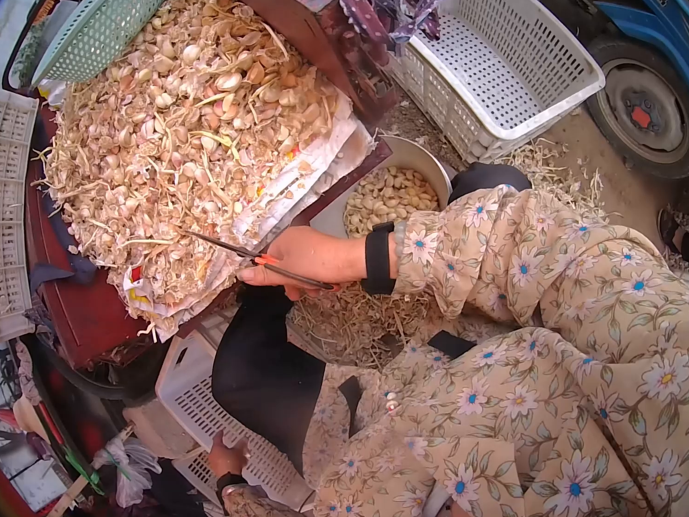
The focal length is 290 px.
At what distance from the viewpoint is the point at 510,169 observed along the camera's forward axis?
268 mm

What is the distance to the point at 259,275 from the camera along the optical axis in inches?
11.02

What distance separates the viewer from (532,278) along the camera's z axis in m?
0.183

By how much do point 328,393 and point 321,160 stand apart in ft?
1.078

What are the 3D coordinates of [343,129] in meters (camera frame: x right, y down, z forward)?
(-0.002, -0.147, 0.302)

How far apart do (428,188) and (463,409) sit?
0.496m

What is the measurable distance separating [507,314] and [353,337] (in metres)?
0.534

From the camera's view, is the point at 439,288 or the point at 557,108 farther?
the point at 557,108

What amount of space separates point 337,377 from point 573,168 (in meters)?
0.857

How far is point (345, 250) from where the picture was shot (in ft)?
0.872

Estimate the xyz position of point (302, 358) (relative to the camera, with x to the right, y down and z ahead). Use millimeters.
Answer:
(-75, 177, 481)

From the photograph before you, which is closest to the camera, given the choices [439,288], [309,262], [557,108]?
[439,288]

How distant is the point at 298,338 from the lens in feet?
2.572

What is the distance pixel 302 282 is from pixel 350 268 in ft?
0.161

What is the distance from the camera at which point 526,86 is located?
613 millimetres

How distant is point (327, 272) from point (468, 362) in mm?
152

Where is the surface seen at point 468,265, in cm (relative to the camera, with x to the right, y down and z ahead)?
(9.8, 0.5, 21.0)

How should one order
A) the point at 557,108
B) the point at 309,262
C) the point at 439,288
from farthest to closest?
1. the point at 557,108
2. the point at 309,262
3. the point at 439,288

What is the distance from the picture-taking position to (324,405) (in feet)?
1.258

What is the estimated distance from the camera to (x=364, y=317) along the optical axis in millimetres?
720

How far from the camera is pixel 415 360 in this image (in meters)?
0.315
